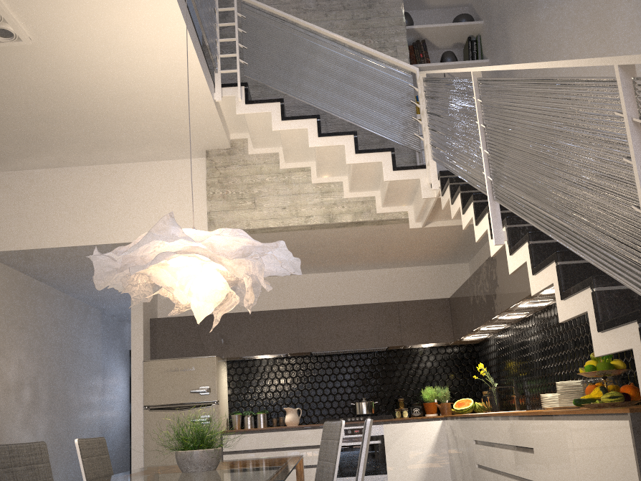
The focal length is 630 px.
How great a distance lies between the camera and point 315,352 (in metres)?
7.38

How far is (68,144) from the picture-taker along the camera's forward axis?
589 cm

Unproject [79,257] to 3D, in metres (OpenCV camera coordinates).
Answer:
(-2.48, 0.18, 6.53)

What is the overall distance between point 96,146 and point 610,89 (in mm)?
4994

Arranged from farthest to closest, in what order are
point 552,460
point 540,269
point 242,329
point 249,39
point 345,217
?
point 242,329 → point 345,217 → point 249,39 → point 552,460 → point 540,269

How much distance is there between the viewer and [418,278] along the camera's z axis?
26.0ft

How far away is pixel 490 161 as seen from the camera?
130 inches

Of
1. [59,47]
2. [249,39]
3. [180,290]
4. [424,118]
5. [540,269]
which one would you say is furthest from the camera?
[249,39]

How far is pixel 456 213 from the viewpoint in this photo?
4466 millimetres

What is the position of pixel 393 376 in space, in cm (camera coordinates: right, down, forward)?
(88, 164, 758)

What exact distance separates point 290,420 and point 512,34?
15.4 feet

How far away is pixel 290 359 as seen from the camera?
7.66m

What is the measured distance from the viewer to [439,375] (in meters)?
7.58

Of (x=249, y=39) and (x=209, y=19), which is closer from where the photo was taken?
(x=209, y=19)

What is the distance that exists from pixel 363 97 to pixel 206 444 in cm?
323

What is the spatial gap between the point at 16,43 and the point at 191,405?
4108 millimetres

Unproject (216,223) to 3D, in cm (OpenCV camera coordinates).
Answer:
(-98, -16, 599)

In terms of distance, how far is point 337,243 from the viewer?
22.0 feet

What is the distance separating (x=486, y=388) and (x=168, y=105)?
472cm

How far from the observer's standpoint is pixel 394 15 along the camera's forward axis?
6.57 metres

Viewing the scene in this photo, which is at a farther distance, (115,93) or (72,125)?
(72,125)

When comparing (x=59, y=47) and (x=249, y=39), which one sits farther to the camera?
(x=249, y=39)

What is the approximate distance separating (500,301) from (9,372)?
494cm
